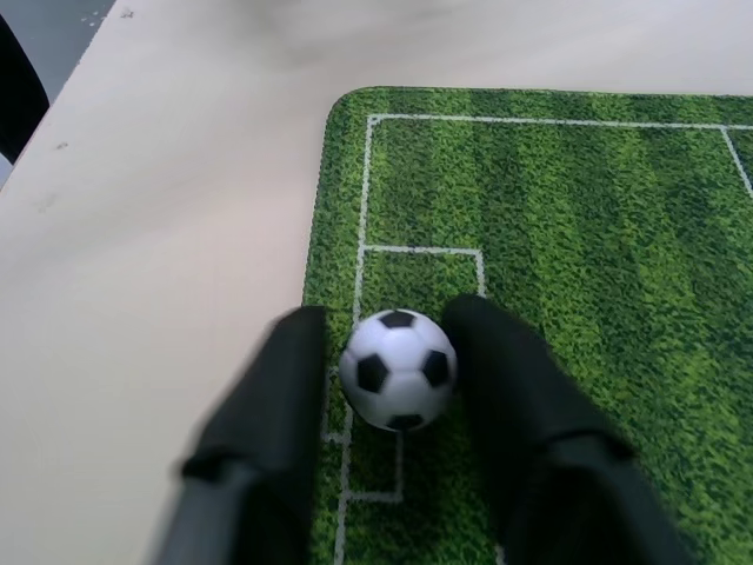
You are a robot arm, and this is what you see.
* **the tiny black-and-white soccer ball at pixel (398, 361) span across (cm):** 2.1
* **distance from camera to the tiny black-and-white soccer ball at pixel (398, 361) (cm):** 8.0
